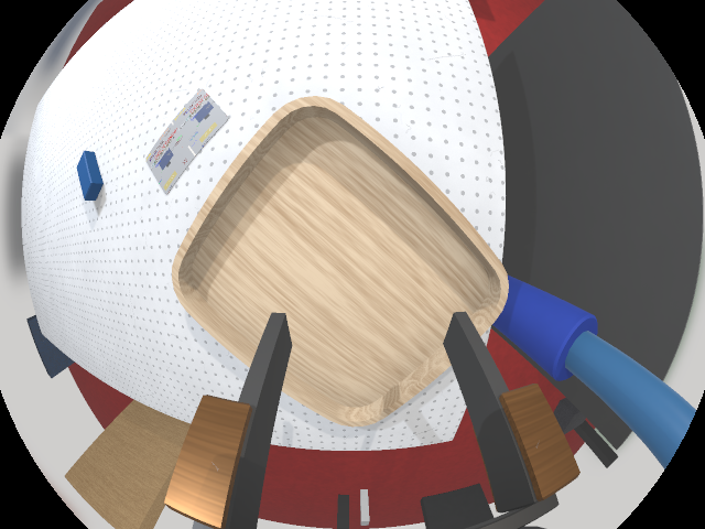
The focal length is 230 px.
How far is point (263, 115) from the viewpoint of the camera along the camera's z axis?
0.463 ft

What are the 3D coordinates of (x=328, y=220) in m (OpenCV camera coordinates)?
(-0.016, -0.029, 0.155)

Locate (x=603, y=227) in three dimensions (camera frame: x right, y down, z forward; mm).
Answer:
(363, -53, 192)

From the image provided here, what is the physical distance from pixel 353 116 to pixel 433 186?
0.07 metres

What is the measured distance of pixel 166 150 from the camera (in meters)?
0.14

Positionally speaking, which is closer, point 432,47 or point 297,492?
point 432,47

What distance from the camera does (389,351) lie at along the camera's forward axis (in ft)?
0.58

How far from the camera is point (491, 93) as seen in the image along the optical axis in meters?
0.14

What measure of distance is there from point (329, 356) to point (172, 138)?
0.23 metres

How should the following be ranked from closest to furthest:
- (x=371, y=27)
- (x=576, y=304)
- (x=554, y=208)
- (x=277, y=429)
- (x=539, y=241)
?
(x=371, y=27) → (x=277, y=429) → (x=576, y=304) → (x=554, y=208) → (x=539, y=241)

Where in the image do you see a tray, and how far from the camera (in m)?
(336, 262), 0.161 m

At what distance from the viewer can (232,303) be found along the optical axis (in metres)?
0.17

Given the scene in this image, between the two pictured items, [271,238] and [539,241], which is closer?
[271,238]

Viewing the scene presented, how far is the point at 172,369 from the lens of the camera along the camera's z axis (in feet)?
0.62

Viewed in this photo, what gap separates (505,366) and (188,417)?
1648mm

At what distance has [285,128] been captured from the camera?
5.42 inches

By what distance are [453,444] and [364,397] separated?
196.3cm

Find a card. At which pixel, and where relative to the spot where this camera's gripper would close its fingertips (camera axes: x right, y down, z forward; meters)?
(184, 139), offset (-0.151, -0.135, 0.041)

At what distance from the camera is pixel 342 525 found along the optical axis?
46.10 inches
